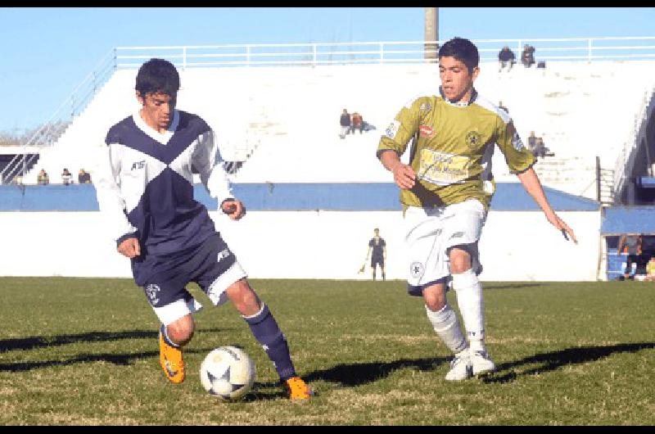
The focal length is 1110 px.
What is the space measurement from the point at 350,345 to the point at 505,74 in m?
37.0

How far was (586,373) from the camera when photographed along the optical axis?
8.71 m

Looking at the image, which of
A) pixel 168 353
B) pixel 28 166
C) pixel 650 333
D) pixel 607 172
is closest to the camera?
pixel 168 353

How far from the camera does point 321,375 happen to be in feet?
28.7

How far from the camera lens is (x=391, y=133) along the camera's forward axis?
8617mm

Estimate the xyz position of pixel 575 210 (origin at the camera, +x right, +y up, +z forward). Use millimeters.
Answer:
(8282, 232, 37125)

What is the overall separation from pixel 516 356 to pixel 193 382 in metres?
3.28

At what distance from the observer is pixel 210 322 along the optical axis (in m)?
15.5

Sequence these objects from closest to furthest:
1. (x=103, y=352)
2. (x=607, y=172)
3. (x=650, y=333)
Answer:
(x=103, y=352)
(x=650, y=333)
(x=607, y=172)

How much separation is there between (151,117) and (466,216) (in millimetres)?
2520

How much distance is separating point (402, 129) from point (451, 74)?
0.57 m

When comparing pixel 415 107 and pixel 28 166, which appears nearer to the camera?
pixel 415 107

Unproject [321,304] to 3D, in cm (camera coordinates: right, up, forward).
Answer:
(-11, -163, 2080)

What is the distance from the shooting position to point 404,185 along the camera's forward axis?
26.2ft

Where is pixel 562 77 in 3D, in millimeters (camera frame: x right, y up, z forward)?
(9840, 5835, 46562)

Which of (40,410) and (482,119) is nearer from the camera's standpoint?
(40,410)

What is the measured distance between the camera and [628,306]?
64.3 feet

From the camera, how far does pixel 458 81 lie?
858 cm

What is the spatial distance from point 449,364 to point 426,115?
222cm

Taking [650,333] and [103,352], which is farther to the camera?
[650,333]

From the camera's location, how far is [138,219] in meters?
7.64

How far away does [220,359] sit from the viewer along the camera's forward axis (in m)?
7.58

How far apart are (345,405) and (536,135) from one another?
3760 cm
